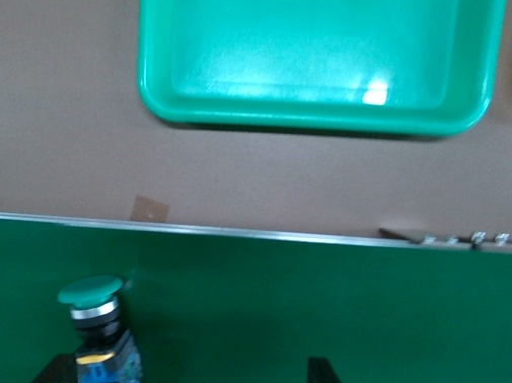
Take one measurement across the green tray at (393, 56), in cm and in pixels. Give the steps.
True size ≈ 25.1 cm
Edge pixels: (139, 57), (496, 57)
Apparent size = 496 - 139 = 357 px
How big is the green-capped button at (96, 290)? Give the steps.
True size ≈ 4.1 cm
Edge pixels: (59, 301), (122, 283)
Apparent size = sqrt((122 - 59)^2 + (301 - 283)^2) = 66 px
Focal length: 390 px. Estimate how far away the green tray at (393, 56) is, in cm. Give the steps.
Depth = focal length * true size / apparent size = 390 * 25.1 / 357 = 27.4 cm
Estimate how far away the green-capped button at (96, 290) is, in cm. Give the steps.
Depth = focal length * true size / apparent size = 390 * 4.1 / 66 = 24.2 cm
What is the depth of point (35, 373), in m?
0.270
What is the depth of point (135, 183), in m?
0.320
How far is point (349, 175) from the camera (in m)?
0.309
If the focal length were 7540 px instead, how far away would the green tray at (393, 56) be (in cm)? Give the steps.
Depth = focal length * true size / apparent size = 7540 * 25.1 / 357 = 530.1 cm
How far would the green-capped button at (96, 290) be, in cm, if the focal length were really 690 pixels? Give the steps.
Depth = focal length * true size / apparent size = 690 * 4.1 / 66 = 42.9 cm
